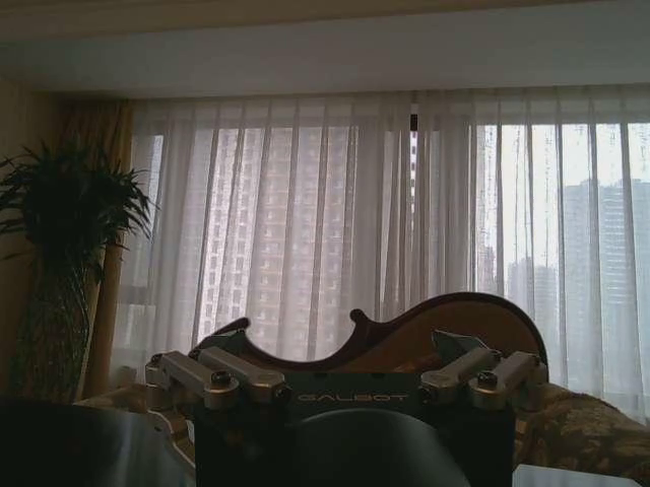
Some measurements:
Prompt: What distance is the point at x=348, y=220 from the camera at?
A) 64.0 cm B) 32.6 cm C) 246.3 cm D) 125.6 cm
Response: C

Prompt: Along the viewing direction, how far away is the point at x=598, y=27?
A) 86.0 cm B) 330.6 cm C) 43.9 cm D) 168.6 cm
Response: D

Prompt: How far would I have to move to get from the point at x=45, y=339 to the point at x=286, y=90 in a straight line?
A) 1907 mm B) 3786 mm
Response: A

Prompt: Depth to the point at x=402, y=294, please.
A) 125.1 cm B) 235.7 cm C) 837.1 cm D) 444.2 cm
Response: B

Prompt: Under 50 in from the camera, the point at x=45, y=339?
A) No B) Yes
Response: A

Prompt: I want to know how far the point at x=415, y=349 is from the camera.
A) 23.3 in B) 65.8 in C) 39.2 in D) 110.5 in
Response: B

